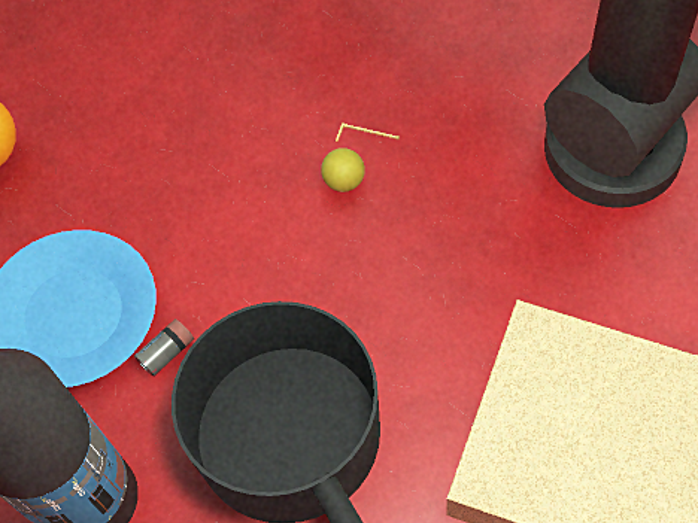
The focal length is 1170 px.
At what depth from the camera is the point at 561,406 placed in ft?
3.243

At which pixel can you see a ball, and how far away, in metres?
(342, 170), 1.129 metres

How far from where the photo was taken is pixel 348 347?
1.026 m

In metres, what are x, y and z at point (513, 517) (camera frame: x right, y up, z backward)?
(0.134, -0.209, -0.948)

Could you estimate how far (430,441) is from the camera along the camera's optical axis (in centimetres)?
103.9

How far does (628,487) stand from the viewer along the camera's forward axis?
95.2 centimetres

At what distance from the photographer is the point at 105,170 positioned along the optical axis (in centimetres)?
119.5

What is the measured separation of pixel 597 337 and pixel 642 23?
274mm

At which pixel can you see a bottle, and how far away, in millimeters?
(32, 443), 814 millimeters

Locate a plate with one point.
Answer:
(72,304)

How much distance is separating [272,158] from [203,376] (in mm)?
258

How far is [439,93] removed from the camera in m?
1.210

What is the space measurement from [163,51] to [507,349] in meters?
0.511

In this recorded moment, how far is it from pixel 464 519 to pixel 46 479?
0.349m

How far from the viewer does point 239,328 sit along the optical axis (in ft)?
3.372

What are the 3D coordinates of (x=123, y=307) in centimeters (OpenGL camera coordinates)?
(-21.2, -4.4, -111.7)

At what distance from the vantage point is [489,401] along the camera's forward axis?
3.265 feet
